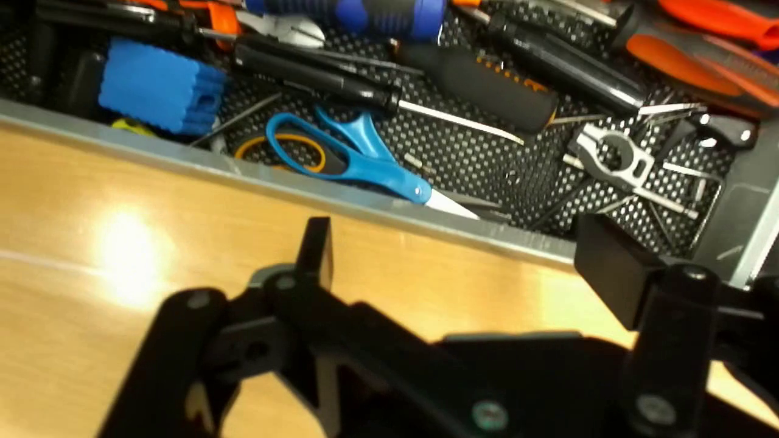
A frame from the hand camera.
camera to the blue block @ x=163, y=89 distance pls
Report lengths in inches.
Approximately 10.8 inches.

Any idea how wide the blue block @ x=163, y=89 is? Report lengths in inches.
Approximately 1.8 inches.

